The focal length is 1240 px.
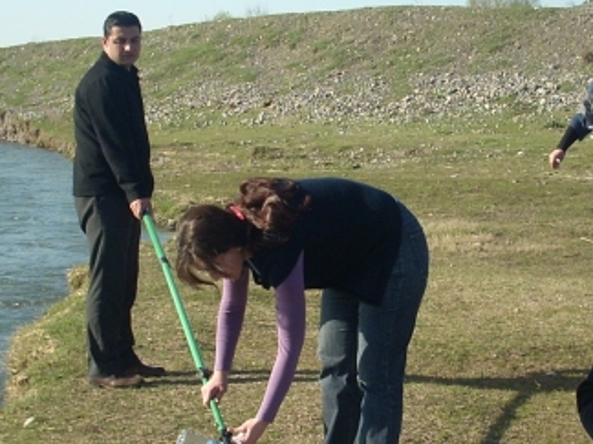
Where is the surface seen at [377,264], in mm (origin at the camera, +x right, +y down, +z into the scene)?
(311, 160, 4708)

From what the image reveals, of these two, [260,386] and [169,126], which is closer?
[260,386]

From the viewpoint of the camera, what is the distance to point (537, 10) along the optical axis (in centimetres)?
3824

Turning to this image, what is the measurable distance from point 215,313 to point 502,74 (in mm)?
23146

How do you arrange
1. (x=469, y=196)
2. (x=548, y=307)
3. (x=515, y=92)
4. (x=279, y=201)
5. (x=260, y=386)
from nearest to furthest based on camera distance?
(x=279, y=201)
(x=260, y=386)
(x=548, y=307)
(x=469, y=196)
(x=515, y=92)

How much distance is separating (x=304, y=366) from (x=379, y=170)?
12.4 metres

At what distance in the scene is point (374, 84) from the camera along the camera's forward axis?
3334cm

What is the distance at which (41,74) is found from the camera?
4386 cm

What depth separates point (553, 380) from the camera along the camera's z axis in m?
7.42

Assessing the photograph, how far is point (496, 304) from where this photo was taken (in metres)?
9.77

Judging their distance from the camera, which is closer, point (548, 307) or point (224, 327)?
point (224, 327)

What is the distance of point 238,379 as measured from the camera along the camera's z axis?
7628 millimetres

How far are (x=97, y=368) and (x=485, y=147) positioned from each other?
1604 cm

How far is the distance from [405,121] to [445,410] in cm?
2155

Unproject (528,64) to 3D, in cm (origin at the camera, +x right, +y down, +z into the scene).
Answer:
(601, -408, 3198)

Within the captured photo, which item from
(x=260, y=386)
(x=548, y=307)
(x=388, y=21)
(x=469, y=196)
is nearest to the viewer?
(x=260, y=386)

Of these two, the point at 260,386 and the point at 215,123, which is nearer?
the point at 260,386

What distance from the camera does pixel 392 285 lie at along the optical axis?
186 inches

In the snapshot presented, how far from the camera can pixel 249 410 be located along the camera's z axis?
6.82 m

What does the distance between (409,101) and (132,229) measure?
916 inches

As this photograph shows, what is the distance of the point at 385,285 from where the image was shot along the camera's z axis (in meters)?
4.72

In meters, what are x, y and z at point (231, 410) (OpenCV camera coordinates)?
(-0.36, 1.04, 6.84)

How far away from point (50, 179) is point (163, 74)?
15648mm
